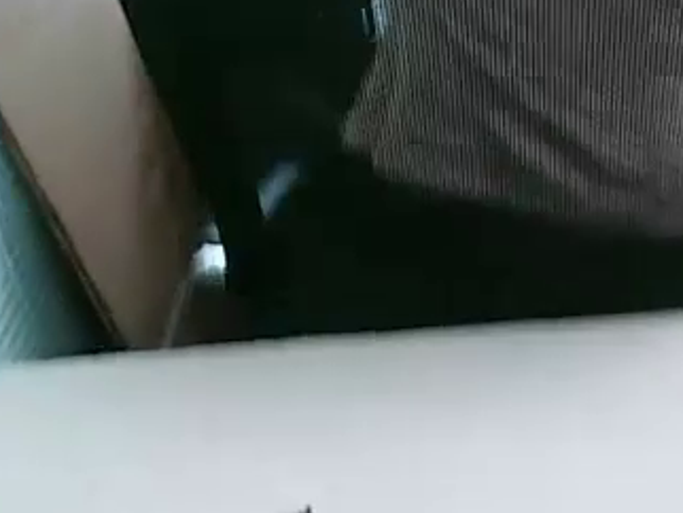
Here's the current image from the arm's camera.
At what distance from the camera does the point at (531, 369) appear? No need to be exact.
0.42 m
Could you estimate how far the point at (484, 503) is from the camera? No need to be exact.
0.36 m
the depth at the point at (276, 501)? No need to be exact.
0.38 m
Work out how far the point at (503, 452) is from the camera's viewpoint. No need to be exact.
0.38 m
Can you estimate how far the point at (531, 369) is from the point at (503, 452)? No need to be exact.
0.05 m
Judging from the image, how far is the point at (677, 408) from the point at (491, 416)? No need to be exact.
0.08 m
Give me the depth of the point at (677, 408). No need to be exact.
0.39 m
